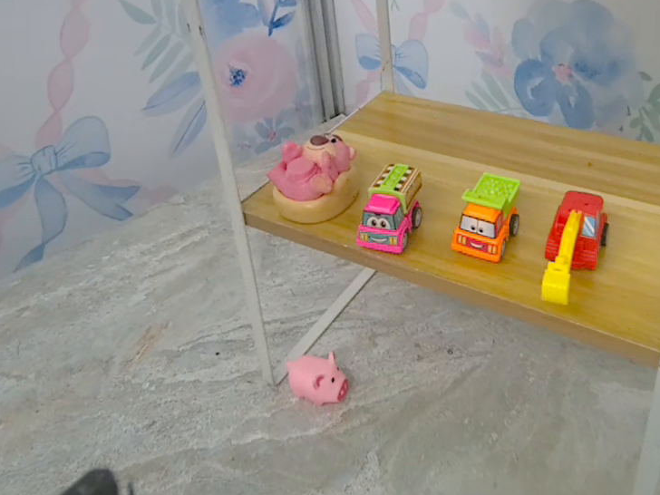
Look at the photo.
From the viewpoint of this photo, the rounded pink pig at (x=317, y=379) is nineteen inches away.
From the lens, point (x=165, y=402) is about twenty-one inches away.
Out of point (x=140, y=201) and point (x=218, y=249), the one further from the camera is point (x=140, y=201).
